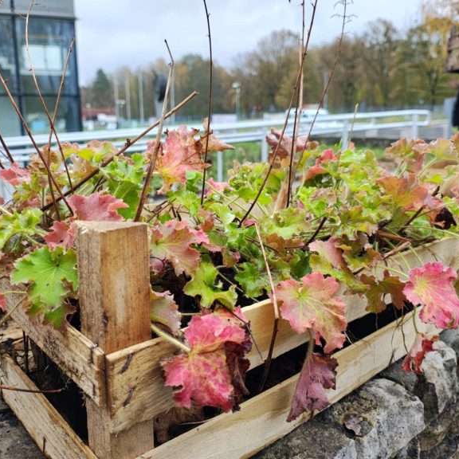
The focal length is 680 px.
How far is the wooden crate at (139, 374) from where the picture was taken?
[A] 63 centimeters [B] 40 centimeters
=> A
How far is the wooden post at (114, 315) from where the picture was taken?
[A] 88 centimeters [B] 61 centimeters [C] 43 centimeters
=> B
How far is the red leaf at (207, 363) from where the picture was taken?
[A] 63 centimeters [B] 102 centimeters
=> A
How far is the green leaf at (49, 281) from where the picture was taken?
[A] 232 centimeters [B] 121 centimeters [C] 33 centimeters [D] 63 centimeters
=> D
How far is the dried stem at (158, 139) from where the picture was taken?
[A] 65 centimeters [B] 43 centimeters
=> A
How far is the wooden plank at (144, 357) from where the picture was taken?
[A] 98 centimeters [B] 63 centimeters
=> B
